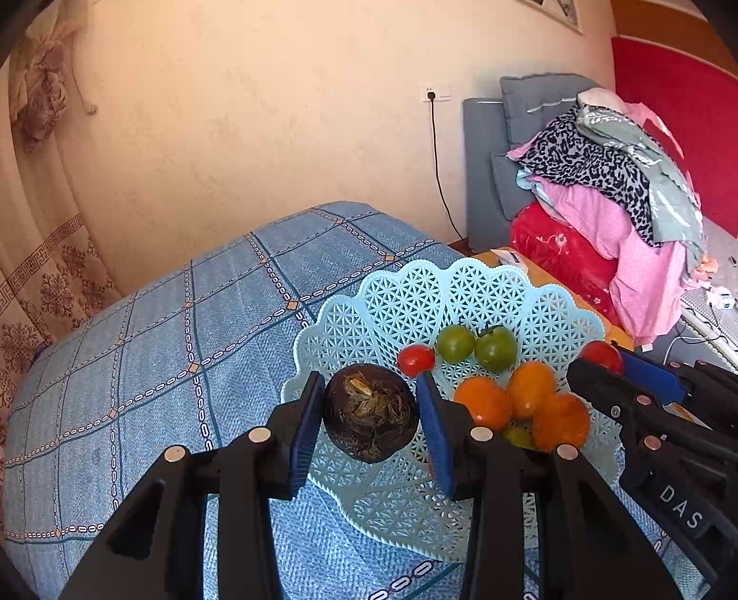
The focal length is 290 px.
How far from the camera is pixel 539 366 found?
6.62 inches

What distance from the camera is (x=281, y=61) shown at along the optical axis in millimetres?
761

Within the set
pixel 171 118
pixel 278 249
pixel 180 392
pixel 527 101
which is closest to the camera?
pixel 180 392

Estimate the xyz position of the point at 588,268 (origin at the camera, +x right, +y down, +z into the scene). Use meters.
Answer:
(0.892, -0.130, 0.943)

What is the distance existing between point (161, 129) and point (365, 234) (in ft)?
3.01

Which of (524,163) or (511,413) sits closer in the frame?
(511,413)

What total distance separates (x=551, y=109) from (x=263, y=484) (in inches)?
68.95

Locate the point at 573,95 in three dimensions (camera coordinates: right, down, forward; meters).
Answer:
(1.244, -1.252, 1.120)

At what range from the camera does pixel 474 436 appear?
7.5 centimetres

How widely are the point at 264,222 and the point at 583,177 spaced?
1.29 meters

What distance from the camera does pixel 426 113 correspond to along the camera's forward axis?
1.13m

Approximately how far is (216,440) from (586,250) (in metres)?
1.31

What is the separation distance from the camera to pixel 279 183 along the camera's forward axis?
3.346ft

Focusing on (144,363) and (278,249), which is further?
(278,249)

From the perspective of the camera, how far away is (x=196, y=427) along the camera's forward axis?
203mm

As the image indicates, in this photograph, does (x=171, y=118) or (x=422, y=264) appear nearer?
(x=422, y=264)

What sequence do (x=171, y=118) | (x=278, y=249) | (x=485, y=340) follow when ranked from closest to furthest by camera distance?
(x=485, y=340), (x=278, y=249), (x=171, y=118)

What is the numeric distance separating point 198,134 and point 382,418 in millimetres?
1094

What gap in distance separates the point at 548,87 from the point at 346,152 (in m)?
1.17

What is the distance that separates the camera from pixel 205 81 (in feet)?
2.23

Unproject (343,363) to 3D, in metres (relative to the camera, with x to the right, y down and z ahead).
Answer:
(-0.018, 0.045, 0.203)

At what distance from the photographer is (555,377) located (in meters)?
0.16

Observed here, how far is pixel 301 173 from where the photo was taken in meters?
1.04
